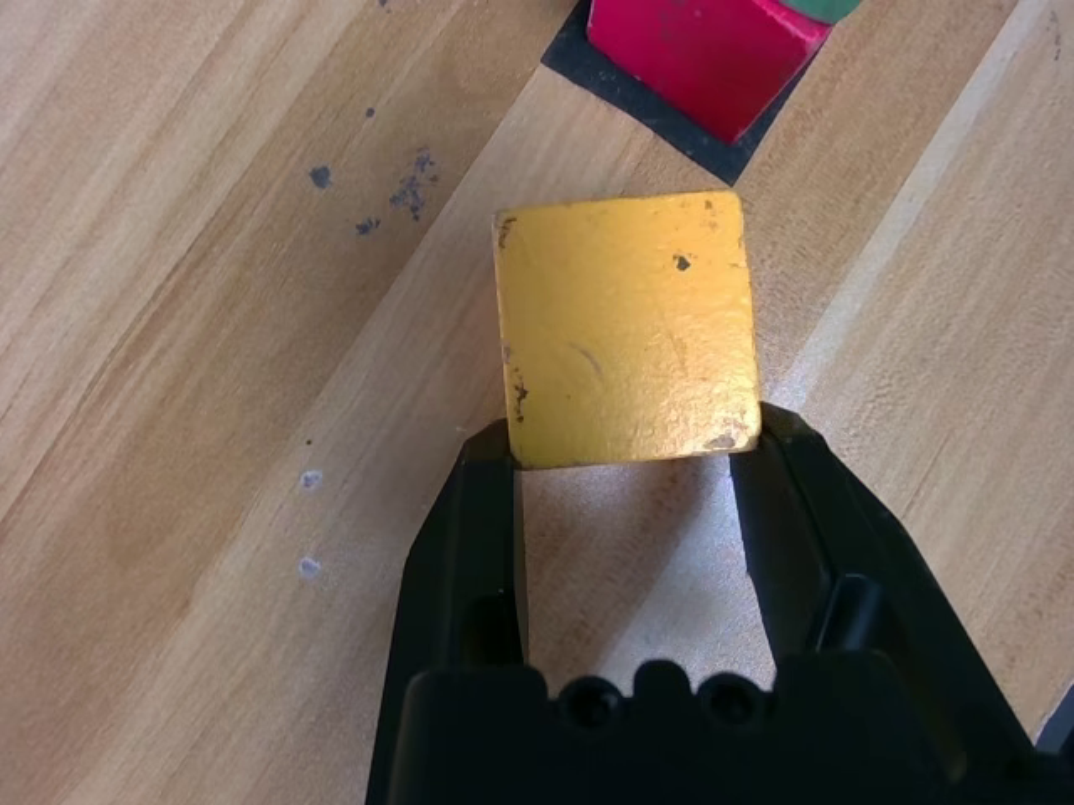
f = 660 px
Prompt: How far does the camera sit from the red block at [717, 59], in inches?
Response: About 4.7 in

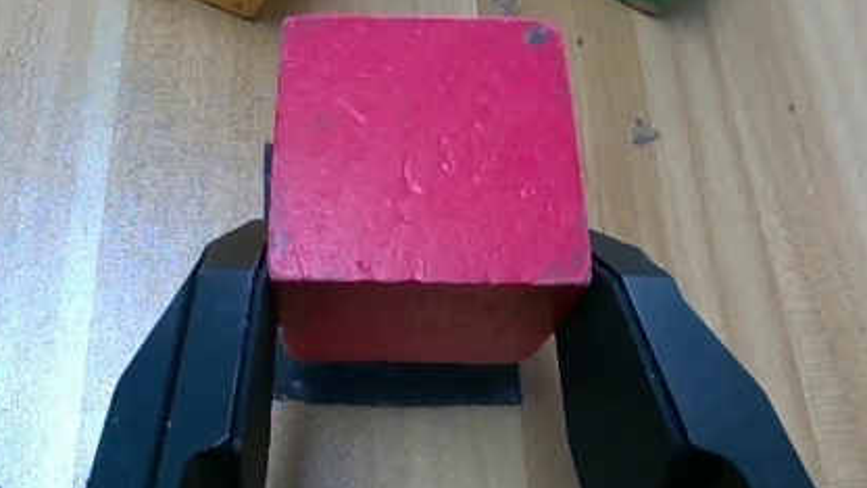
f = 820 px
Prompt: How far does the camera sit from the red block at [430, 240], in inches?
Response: About 4.1 in

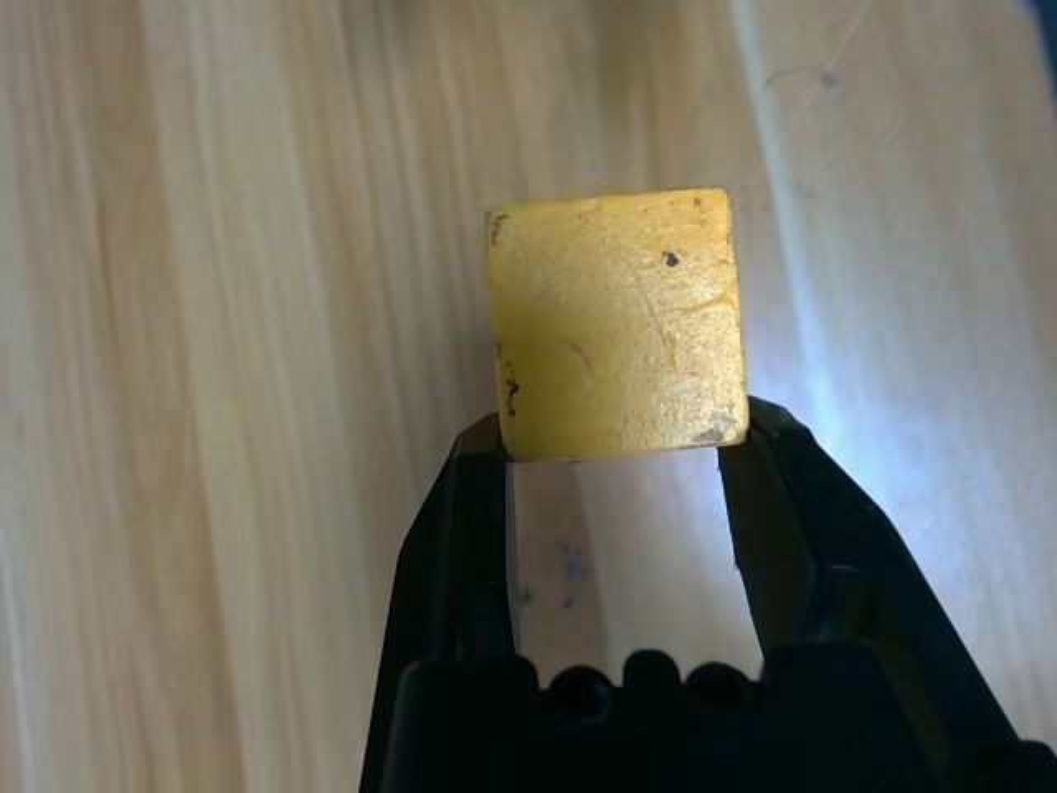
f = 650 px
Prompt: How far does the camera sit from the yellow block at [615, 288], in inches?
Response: About 3.8 in

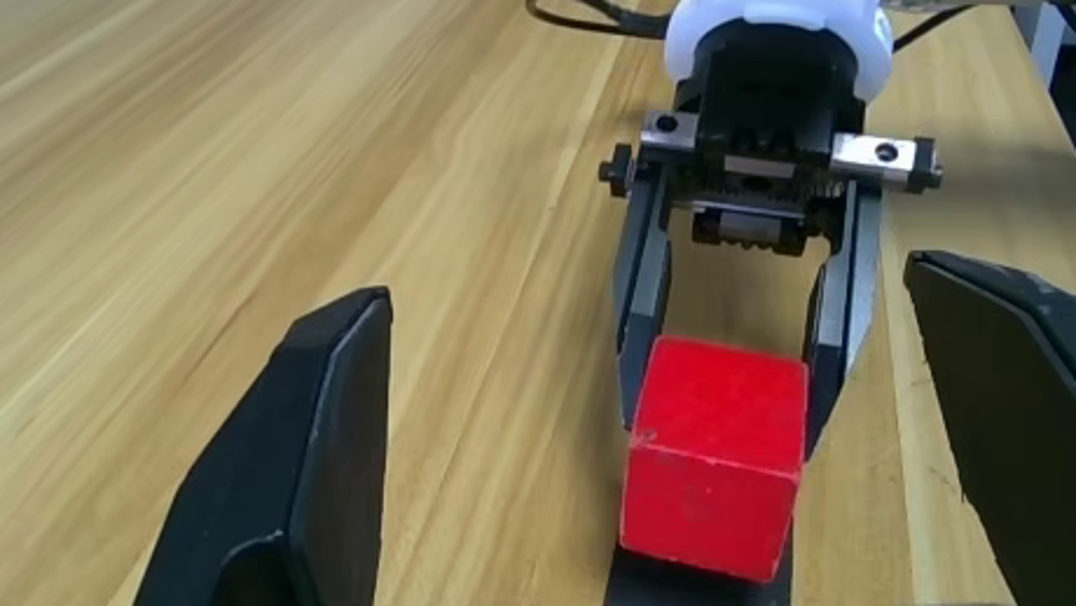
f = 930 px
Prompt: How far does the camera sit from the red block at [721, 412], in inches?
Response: About 8.9 in

